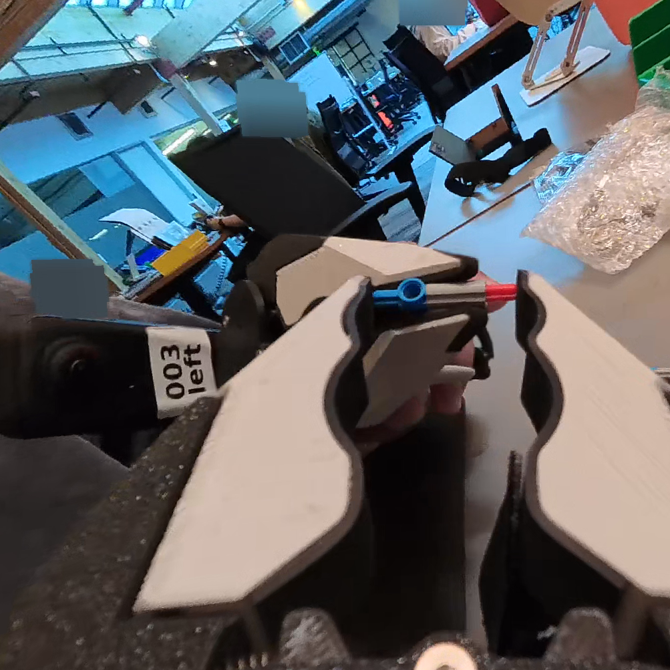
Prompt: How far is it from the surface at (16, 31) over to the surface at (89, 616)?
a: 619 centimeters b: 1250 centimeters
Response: a: 619 centimeters

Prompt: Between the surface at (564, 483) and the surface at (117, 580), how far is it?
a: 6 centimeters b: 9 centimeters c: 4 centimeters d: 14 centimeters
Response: a: 6 centimeters

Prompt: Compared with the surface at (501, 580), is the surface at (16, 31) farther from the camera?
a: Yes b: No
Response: a: Yes

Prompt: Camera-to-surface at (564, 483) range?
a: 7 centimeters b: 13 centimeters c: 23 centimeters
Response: a: 7 centimeters

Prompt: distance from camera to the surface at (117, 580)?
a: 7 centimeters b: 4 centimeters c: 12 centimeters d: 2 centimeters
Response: a: 7 centimeters

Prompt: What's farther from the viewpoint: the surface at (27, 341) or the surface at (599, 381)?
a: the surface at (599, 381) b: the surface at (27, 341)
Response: b: the surface at (27, 341)

